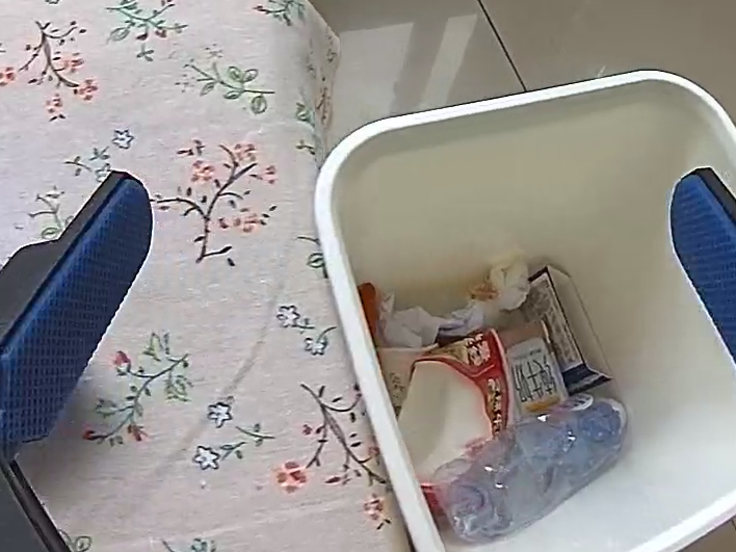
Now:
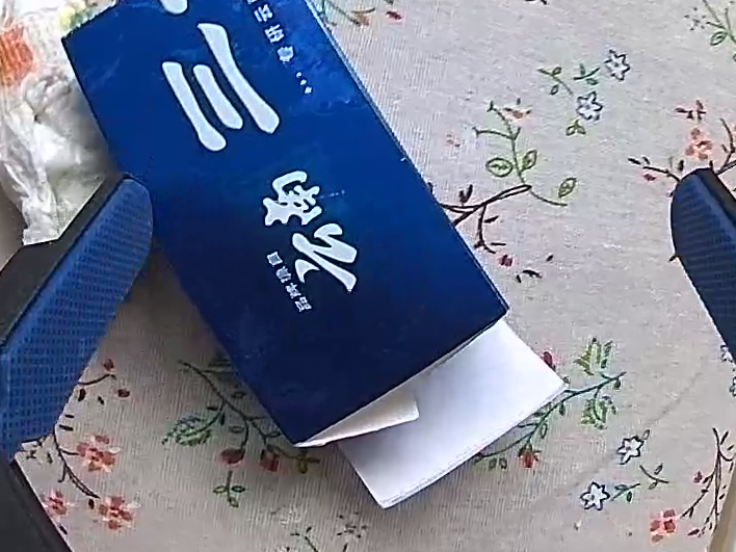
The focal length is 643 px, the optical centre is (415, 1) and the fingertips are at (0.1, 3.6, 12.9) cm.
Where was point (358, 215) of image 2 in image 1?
out of view
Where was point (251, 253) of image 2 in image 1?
out of view
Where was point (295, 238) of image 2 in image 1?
out of view
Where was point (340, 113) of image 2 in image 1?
out of view
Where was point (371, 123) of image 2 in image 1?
out of view
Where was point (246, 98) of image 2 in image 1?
out of view
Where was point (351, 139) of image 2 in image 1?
out of view
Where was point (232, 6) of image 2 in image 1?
out of view
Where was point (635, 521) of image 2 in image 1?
[258, 475]
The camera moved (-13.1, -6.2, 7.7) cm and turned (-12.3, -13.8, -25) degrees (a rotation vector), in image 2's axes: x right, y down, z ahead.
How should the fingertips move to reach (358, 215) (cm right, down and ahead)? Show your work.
Same point in image 1: out of view, so can't triangulate
Depth by eye ≈ 12.6 cm
Right of the camera ≈ -1.2 cm
Down from the camera ≈ 4.4 cm
From the fingertips = (right, down, depth) − fingertips = (-1.2, 4.4, 12.6) − (0.1, 3.6, 12.9) = (-1.3, 0.8, -0.3) cm
Would closing now pinch that exact spot? yes
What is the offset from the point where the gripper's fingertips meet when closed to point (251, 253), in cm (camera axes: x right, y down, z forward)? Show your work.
Same point in image 1: out of view, so can't triangulate
Depth by eye ≈ 11.9 cm
Right of the camera ≈ -3.3 cm
Down from the camera ≈ 5.0 cm
From the fingertips = (right, down, depth) − fingertips = (-3.3, 5.0, 11.9) − (0.1, 3.6, 12.9) = (-3.4, 1.4, -1.0) cm
Would closing now pinch that exact spot? maybe
